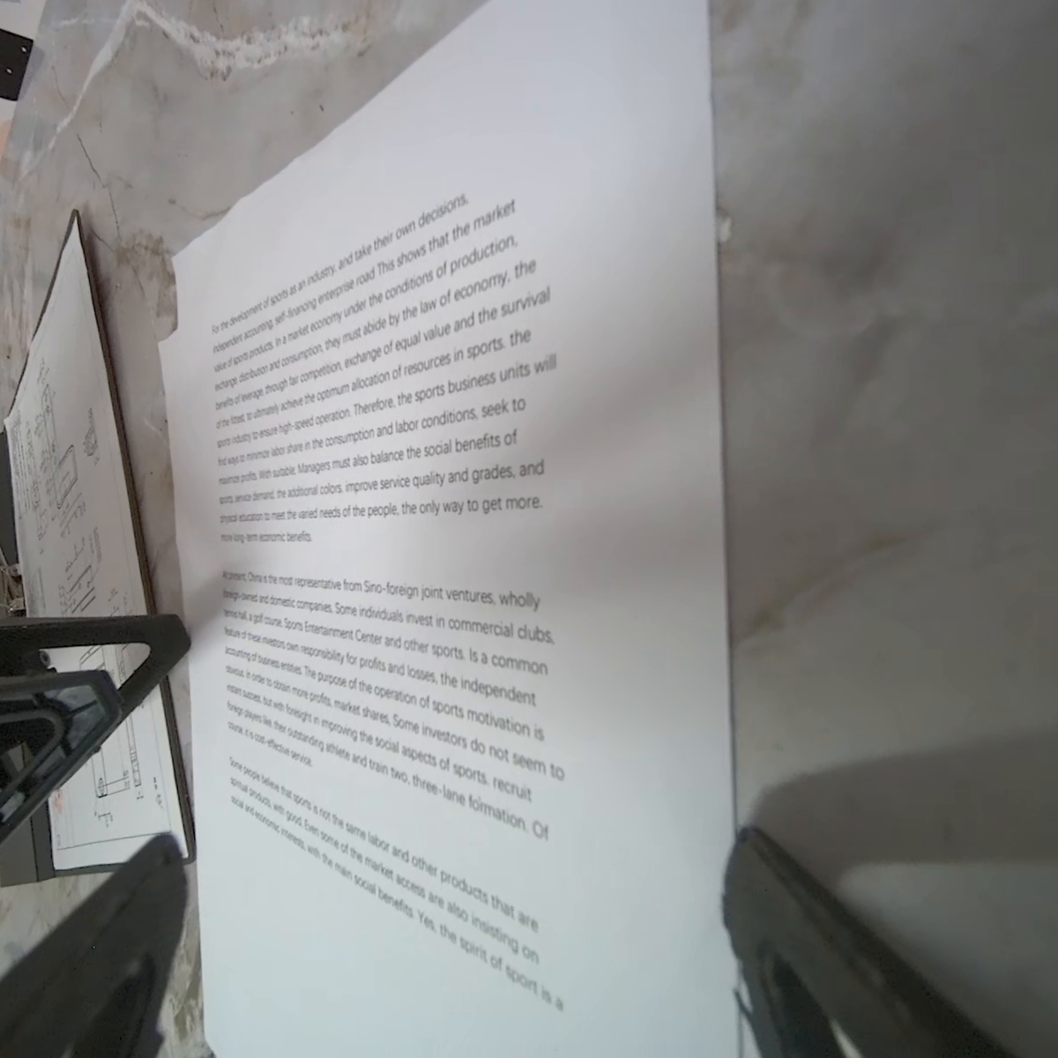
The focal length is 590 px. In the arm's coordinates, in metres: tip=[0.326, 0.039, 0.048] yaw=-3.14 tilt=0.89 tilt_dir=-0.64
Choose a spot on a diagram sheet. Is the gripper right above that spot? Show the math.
Diagram sheet: pixel (113, 806)
Spot straight below the gripper: (566, 794)
Gap right in the image ≈ -0.269 m
Gap up in the image ≈ -0.081 m
Image right, in the arm's axes = (cos(yaw), sin(yaw)) = (cos(-3.14), sin(-3.14)) = (-1.000, -0.002)
Image up, in the arm's axes = (-sin(yaw), cos(yaw)) = (0.002, -1.000)
Move = gap right × image right + gap up × image up = -0.269 × (-1.000, -0.002) + (-0.081) × (0.002, -1.000) = (0.269, 0.082) m
Target = tip + move = (0.326, 0.039) + (0.269, 0.082) = (0.595, 0.121) m
Distance to move = √(0.269² + 0.082²) = 0.281 m
Lined up (within 0.02 m)? 0.281 ≥ 0.02, so no
